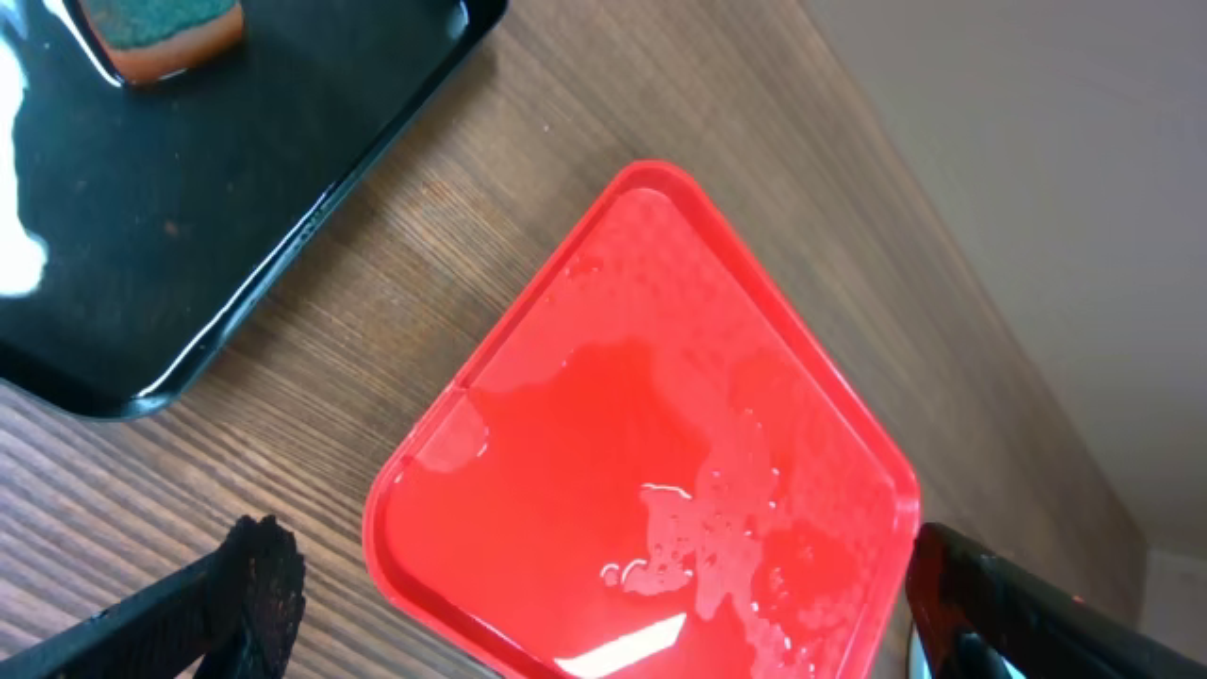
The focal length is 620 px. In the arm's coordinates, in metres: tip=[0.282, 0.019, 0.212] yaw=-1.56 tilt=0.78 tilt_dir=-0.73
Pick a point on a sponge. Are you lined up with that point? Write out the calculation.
Sponge: pixel (161, 36)
Going straight down, the gripper lands at: (330, 450)
Gap right in the image ~ -0.072 m
Gap up in the image ~ 0.161 m
Image right, in the arm's axes = (cos(yaw), sin(yaw)) = (cos(-1.56), sin(-1.56)) = (0.011, -1.000)
Image up, in the arm's axes = (-sin(yaw), cos(yaw)) = (1.000, 0.011)
Move = gap right * image right + gap up * image up = -0.072 * (0.011, -1.000) + 0.161 * (1.000, 0.011) = (0.160, 0.074) m
New position = tip + move = (0.282, 0.019) + (0.160, 0.074) = (0.442, 0.093) m
Length of the move = sqrt(0.160**2 + 0.074**2) = 0.176 m
Lined up (within 0.02 m)? 0.176 >= 0.02, so no
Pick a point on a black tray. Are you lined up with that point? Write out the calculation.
Black tray: pixel (185, 176)
Going straight down, the gripper lands at: (330, 450)
Gap right in the image ~ -0.062 m
Gap up in the image ~ 0.116 m
Image right, in the arm's axes = (cos(yaw), sin(yaw)) = (cos(-1.56), sin(-1.56)) = (0.011, -1.000)
Image up, in the arm's axes = (-sin(yaw), cos(yaw)) = (1.000, 0.011)
Move = gap right * image right + gap up * image up = -0.062 * (0.011, -1.000) + 0.116 * (1.000, 0.011) = (0.115, 0.063) m
New position = tip + move = (0.282, 0.019) + (0.115, 0.063) = (0.397, 0.082) m
Length of the move = sqrt(0.115**2 + 0.063**2) = 0.131 m
Lined up (within 0.02 m)? 0.131 >= 0.02, so no
